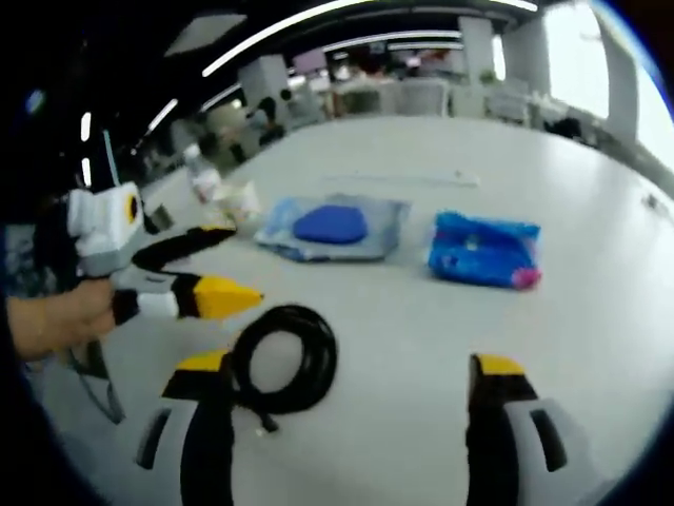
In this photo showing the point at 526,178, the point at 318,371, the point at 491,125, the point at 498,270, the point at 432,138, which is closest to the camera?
the point at 318,371

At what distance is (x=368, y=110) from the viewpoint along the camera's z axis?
183.4cm

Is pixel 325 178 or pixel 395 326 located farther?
pixel 325 178

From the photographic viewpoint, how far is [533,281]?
6.67 inches

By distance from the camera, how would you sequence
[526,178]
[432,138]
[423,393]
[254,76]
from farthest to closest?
[254,76] → [432,138] → [526,178] → [423,393]

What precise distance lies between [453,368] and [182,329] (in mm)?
322

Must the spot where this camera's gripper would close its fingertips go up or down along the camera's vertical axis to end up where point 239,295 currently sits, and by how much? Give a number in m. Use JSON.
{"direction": "up", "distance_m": 0.030}

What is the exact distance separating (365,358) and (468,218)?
172 mm

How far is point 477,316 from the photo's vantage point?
0.576ft

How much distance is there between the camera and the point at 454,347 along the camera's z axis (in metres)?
0.16

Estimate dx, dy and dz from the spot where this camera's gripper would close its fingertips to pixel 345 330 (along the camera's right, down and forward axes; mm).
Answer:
(-11, 11, 70)

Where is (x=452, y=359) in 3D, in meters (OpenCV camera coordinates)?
(0.087, 0.084, 0.156)

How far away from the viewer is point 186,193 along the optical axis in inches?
60.57

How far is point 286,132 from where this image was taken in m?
2.42

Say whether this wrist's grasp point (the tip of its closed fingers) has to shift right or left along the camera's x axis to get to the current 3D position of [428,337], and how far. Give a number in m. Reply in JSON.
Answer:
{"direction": "right", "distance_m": 0.059}

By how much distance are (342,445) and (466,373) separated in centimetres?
11.1

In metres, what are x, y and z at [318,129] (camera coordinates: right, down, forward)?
(-0.120, -0.560, 0.861)

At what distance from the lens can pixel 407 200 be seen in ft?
1.07

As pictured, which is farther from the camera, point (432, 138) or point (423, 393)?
point (432, 138)

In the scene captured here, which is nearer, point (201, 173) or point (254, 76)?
point (201, 173)

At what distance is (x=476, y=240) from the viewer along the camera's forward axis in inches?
8.41

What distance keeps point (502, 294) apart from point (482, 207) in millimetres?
155

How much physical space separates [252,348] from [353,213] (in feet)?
0.70

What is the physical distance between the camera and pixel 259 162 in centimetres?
67.9

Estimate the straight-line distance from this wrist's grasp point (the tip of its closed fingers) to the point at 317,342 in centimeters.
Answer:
7.1

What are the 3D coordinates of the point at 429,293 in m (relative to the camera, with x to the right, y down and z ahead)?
(0.081, 0.035, 0.206)

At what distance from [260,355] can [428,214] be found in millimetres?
269
